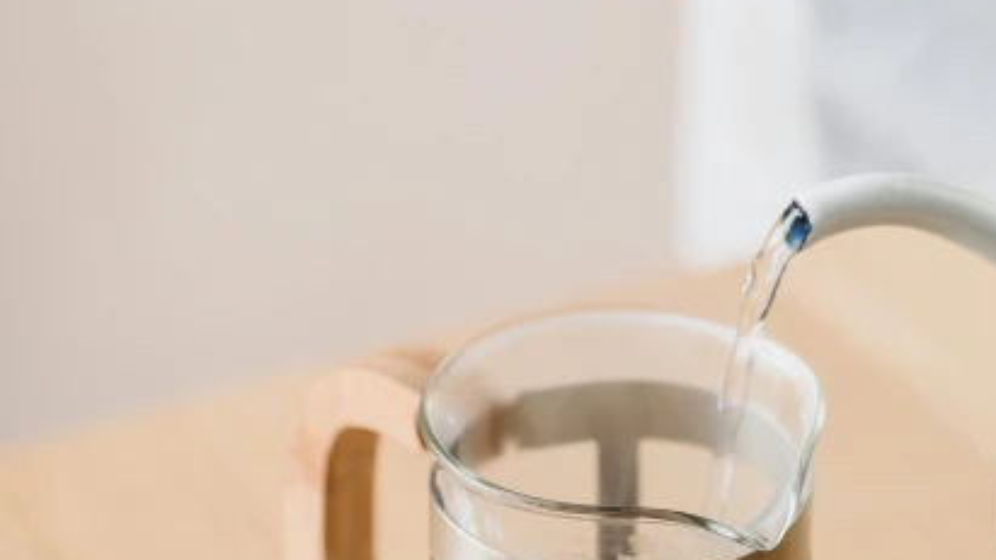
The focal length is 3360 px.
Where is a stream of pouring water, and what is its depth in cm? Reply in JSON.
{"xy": [747, 352], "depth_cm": 80.5}
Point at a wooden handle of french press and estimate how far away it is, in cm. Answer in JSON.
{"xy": [347, 544], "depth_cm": 83.8}
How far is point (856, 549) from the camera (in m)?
0.990
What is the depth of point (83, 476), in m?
1.040
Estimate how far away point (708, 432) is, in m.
0.822
